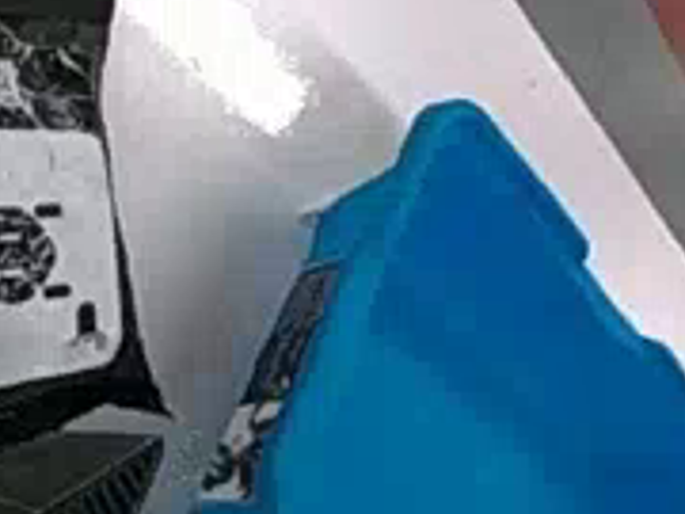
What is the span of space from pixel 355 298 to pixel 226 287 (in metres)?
0.074

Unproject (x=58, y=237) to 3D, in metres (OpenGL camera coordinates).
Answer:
(-0.076, 0.006, -0.237)

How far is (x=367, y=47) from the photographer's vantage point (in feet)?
1.286

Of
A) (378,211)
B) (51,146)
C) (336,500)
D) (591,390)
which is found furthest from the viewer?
(591,390)

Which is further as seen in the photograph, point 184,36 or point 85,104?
point 184,36

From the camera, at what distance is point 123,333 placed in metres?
0.252

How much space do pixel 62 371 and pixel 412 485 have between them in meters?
0.205

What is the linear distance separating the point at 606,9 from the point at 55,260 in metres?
2.417

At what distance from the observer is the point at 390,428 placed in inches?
15.16

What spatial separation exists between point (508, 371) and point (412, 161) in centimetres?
17.9

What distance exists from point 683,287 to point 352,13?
39.4cm

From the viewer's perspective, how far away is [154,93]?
0.306m

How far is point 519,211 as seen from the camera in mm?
339

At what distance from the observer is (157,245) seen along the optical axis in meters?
0.302

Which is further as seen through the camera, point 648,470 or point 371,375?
point 648,470

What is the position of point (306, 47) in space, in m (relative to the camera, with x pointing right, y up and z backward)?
(-0.015, 0.092, -0.363)

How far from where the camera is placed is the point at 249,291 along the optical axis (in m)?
0.329

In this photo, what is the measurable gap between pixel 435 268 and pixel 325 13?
0.415ft

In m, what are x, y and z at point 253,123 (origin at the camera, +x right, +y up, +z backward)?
(-0.035, 0.054, -0.339)

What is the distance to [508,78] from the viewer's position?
1.574 ft

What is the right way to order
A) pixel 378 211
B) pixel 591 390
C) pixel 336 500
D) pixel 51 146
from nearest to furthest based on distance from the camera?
1. pixel 51 146
2. pixel 378 211
3. pixel 336 500
4. pixel 591 390

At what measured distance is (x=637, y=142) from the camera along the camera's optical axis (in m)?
2.433

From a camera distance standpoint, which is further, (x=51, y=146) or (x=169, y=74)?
(x=169, y=74)
